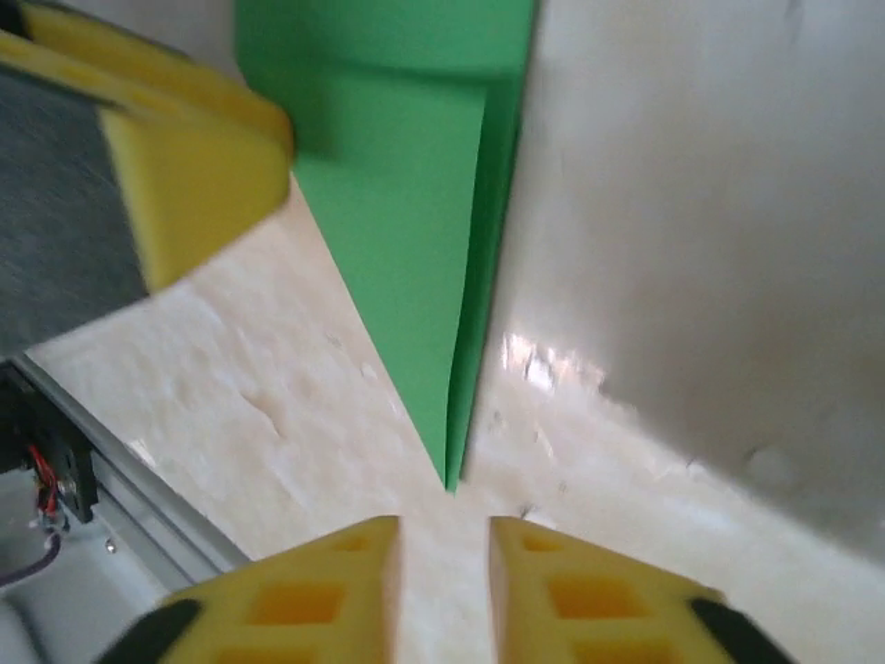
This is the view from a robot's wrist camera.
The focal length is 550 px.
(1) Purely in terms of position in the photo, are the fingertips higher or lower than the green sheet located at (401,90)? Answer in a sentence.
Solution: The fingertips are lower in the photo.
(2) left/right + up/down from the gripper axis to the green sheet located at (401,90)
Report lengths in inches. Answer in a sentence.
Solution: For the TCP to aim directly at the green sheet, the required in-plane correction is 0.4 inches left and 2.7 inches up.
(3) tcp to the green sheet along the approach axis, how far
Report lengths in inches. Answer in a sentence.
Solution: The along-axis distance from the fingertips to the green sheet works out to 2.7 inches.
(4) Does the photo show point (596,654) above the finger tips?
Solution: No.
